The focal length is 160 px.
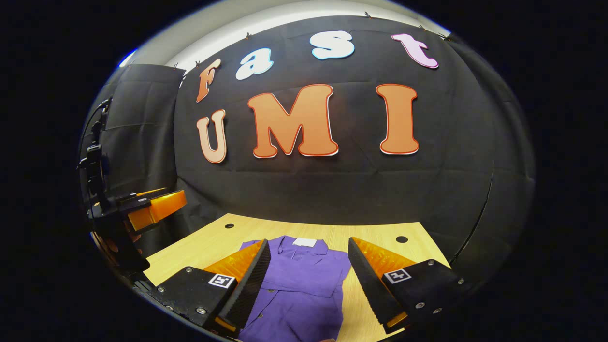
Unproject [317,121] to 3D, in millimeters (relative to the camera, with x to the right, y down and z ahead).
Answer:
(46, -196, 512)

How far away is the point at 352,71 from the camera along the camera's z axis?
419 mm

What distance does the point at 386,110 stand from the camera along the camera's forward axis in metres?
0.434

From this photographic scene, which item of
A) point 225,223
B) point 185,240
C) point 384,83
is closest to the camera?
point 384,83

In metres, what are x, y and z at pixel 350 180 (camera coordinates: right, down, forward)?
(0.177, 0.041, 0.577)

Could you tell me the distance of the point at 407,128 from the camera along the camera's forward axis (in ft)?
1.429

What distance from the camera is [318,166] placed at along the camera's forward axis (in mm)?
584

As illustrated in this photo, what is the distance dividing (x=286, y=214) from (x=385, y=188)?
18.73 inches

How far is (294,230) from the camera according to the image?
67.6 centimetres

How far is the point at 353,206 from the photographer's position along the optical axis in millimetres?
622

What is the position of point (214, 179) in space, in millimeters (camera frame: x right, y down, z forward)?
(-487, 47, 748)

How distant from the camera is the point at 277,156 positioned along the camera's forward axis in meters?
0.610

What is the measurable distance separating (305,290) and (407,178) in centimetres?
56.3

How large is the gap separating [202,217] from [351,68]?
114.9cm

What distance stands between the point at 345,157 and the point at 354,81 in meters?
0.313

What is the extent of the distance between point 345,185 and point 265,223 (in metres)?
0.467

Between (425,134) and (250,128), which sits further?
(250,128)

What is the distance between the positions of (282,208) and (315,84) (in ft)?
2.035

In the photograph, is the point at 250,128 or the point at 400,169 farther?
the point at 250,128

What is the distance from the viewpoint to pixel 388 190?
55.3cm

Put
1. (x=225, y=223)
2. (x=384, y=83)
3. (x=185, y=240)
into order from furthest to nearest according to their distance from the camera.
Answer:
1. (x=225, y=223)
2. (x=185, y=240)
3. (x=384, y=83)

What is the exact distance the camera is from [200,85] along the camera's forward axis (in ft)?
2.039

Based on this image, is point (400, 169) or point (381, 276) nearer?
point (381, 276)
